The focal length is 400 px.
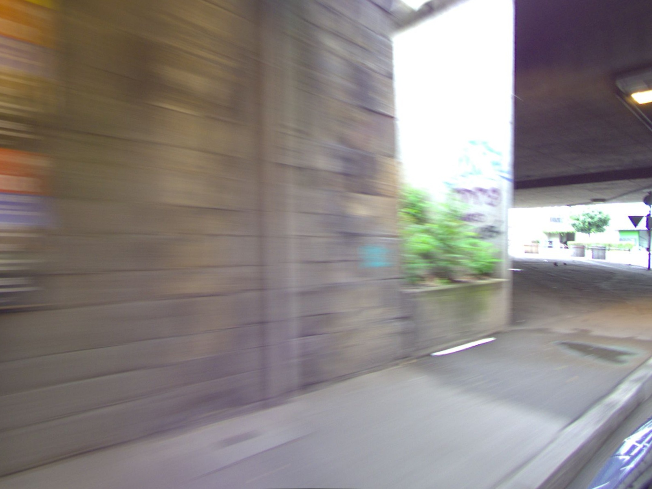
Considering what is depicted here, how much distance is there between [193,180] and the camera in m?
2.95

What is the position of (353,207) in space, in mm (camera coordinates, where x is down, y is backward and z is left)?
(-360, -4076, -271)

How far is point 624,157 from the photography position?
48.3 feet

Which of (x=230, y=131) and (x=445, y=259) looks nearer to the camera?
(x=230, y=131)

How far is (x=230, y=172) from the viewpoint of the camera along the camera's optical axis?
3144 mm

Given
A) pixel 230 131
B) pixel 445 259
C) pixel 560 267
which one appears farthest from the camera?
pixel 560 267

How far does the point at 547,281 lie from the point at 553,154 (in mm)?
4303

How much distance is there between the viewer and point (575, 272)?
18143mm

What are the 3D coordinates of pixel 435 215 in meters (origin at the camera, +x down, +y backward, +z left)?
(-0.42, -6.12, -1.63)

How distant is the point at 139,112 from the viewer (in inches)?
105

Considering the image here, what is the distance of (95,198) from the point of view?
97.9 inches

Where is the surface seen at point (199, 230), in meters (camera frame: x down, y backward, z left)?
(-0.10, -2.97, 0.94)

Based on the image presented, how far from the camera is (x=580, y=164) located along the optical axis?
16.0 m

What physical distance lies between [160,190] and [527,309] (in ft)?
25.7

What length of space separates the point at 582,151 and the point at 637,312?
7.70 meters

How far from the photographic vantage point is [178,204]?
2854mm

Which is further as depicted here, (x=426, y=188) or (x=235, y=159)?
(x=426, y=188)

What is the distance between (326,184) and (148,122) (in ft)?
5.46

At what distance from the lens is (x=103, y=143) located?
2540 mm

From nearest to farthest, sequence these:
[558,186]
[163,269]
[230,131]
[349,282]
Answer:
[163,269]
[230,131]
[349,282]
[558,186]

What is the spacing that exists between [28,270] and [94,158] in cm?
75

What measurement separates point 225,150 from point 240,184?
0.27 m

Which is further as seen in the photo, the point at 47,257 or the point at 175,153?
the point at 175,153
